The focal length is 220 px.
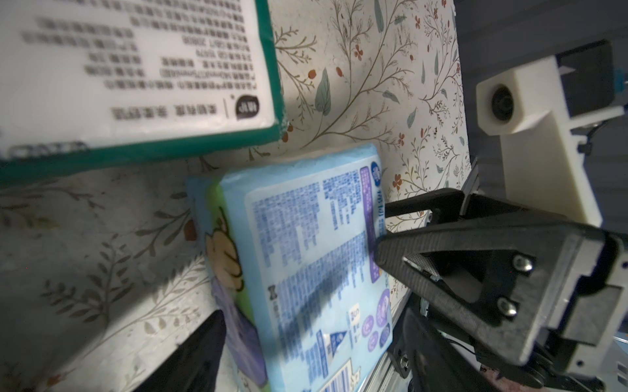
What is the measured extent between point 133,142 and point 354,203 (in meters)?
0.089

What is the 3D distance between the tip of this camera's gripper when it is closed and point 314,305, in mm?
5

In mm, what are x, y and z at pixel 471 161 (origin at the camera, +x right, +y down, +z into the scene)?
(325, -65, 453)

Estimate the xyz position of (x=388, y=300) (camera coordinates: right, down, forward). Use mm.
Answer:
(48, 63, 142)

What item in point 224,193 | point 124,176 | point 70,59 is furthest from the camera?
point 124,176

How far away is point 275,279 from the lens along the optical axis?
0.278ft

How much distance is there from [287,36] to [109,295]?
166 millimetres

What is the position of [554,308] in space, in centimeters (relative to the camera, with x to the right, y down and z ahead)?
(9.7, 4.3, 8.9)

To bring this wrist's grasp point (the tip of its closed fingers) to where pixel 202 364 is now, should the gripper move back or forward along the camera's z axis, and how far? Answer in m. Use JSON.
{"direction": "back", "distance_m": 0.019}

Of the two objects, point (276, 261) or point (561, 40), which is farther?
point (561, 40)

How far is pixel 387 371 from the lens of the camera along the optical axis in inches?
10.31

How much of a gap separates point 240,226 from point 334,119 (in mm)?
132

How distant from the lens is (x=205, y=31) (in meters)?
0.064

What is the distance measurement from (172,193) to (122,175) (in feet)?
0.067

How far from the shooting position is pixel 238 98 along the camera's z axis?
0.235 ft

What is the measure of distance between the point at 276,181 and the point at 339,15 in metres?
0.163

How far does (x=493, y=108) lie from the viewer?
0.124 metres

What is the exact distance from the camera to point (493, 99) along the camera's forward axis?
0.405ft

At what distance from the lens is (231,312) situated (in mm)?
98

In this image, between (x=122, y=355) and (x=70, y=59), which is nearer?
(x=70, y=59)

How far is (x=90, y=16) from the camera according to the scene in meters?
0.049

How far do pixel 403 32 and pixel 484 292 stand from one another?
0.823 feet

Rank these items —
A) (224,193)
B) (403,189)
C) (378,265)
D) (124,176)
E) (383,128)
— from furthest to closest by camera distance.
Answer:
(403,189)
(383,128)
(378,265)
(124,176)
(224,193)

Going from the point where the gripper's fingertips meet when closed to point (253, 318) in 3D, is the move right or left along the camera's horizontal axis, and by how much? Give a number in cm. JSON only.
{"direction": "left", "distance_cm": 2.3}

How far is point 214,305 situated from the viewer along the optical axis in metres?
0.127

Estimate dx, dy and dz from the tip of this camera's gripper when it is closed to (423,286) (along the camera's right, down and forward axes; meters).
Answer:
(0.055, -0.007, 0.016)

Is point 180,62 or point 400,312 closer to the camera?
point 180,62
